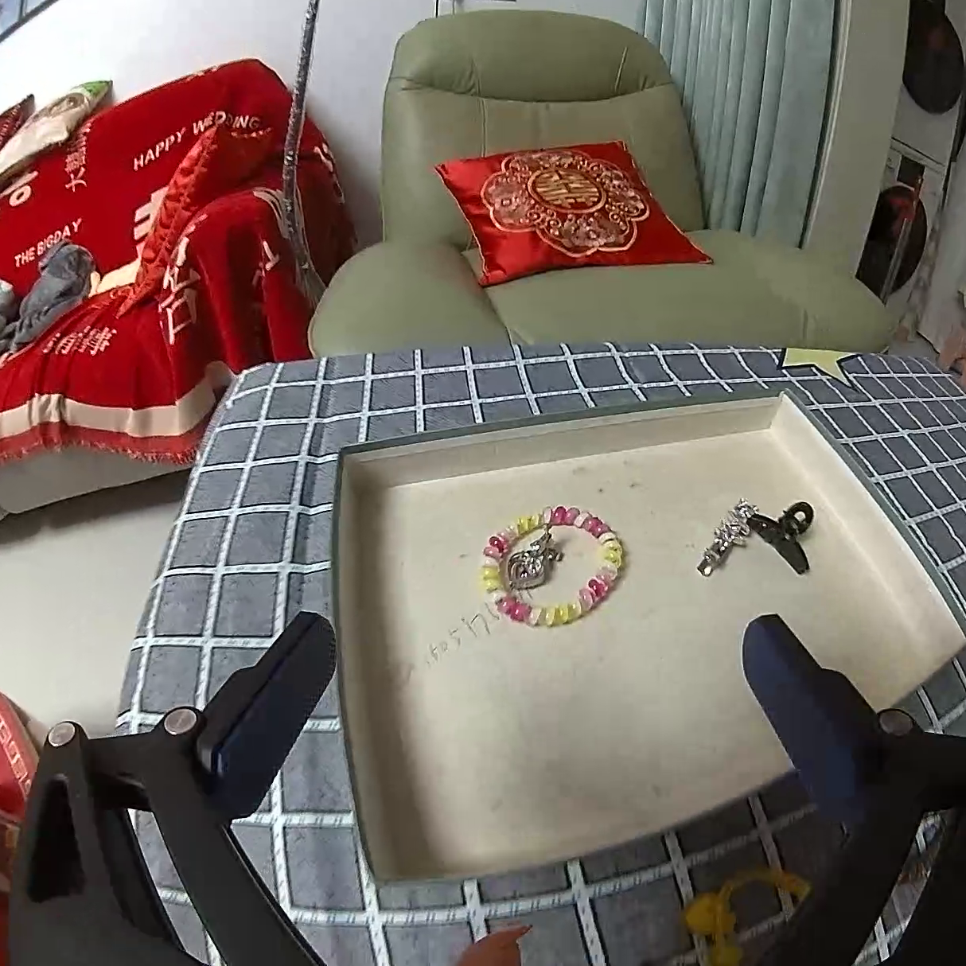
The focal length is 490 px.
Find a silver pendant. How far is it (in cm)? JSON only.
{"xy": [531, 565], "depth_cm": 23.0}
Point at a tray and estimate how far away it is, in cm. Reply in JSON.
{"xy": [500, 745], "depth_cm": 17.5}
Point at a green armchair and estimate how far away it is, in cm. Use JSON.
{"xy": [486, 80], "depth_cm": 84.7}
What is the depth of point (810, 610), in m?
0.22
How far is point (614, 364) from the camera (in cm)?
38.3
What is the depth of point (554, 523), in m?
0.26
